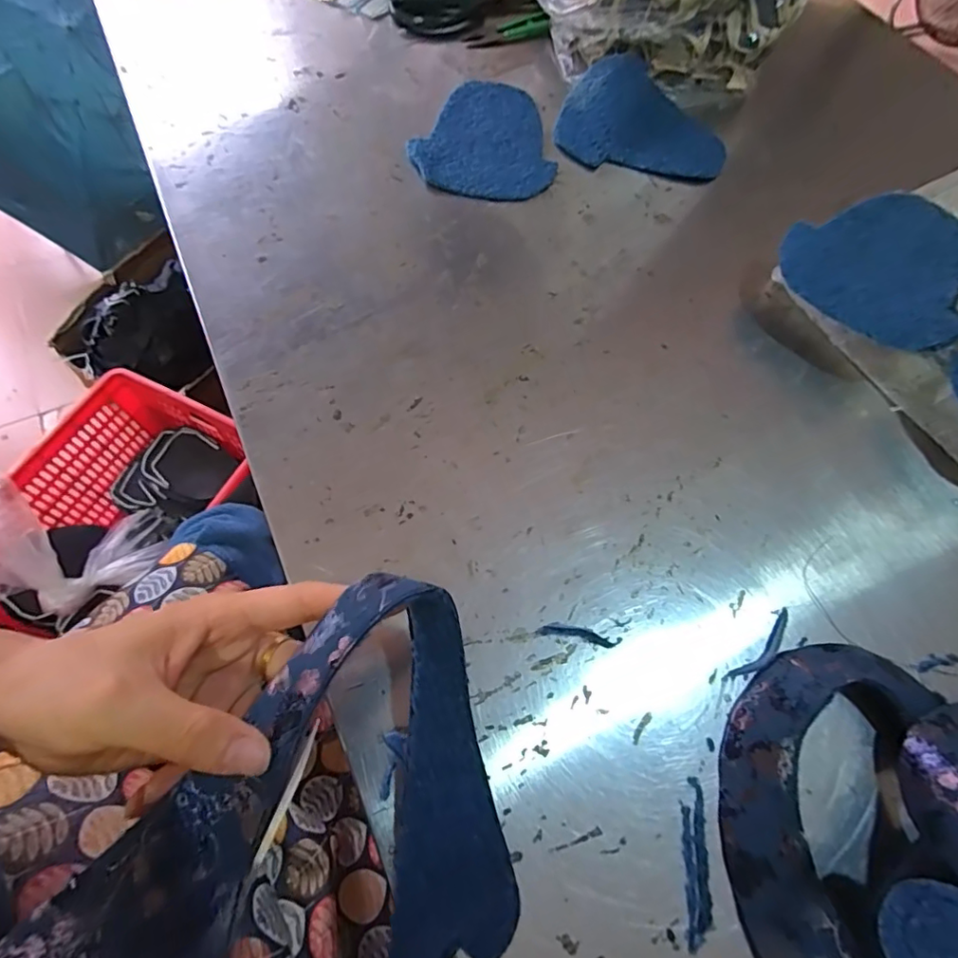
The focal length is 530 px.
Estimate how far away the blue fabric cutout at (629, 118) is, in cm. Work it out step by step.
Endpoints: (554, 141), (723, 143)
Actual size ≈ 15.4 cm
Apparent size = √((723 − 554)² + (143 − 141)²) = 169 px
Distance from the camera = focal length × actual size / apparent size = 530 × 15.4 / 169 = 48.3 cm
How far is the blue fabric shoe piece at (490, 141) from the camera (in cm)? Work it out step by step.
Endpoints: (410, 162), (555, 162)
Actual size ≈ 12.9 cm
Apparent size = 555 − 410 = 145 px
Distance from the camera = focal length × actual size / apparent size = 530 × 12.9 / 145 = 47.2 cm
